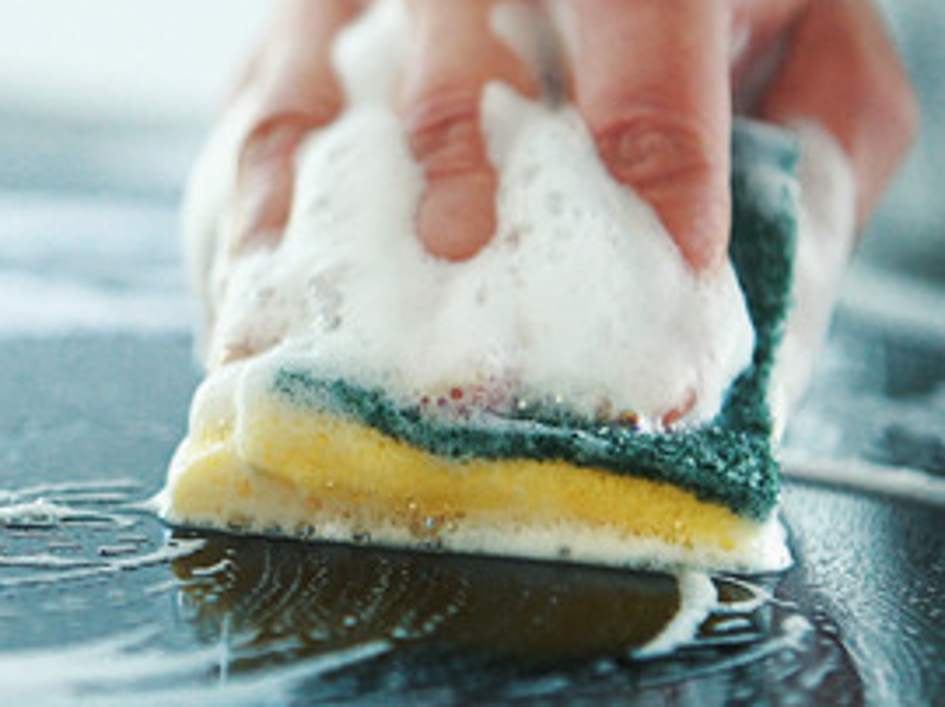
**Question:** Checking: how far is the sponge at (516, 453) from my camera right now in millimetres? Answer in a sentence.
**Answer:** In this image, the depth of the sponge at (516, 453) is roughly 443 millimetres.

